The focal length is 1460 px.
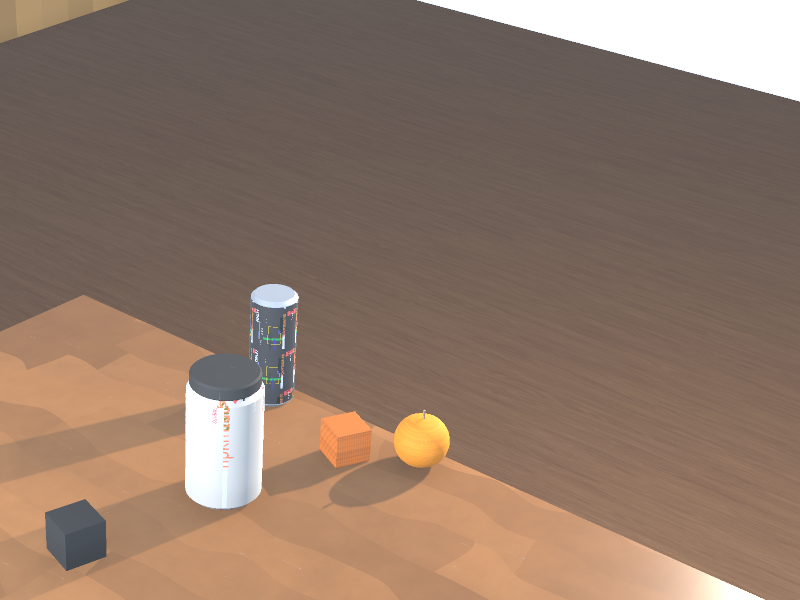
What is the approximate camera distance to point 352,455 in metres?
1.57

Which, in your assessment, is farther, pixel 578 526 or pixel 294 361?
pixel 294 361

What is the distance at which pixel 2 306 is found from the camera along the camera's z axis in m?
3.77

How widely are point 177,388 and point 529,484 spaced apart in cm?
164.7

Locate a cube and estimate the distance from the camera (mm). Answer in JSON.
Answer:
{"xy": [345, 439], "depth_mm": 1555}

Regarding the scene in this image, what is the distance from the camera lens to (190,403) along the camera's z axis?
1441 mm

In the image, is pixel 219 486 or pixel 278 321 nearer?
pixel 219 486

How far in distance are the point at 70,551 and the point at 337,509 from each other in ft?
0.91

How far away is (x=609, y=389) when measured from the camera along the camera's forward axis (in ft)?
11.87

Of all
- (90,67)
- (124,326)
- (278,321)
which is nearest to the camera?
(278,321)

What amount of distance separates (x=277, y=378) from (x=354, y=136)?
3.46 metres

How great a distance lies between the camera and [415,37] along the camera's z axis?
20.161 ft

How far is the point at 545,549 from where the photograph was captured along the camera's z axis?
1.47 m

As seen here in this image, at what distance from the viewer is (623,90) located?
571.6 cm

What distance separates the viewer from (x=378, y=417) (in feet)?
11.23

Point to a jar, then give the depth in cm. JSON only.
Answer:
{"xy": [224, 431], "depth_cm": 143.6}

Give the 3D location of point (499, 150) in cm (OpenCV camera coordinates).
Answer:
(34.2, -51.4, 503.4)

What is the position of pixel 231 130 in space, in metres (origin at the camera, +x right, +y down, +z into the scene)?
(-0.578, -0.582, 5.019)

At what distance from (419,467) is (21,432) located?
0.43m
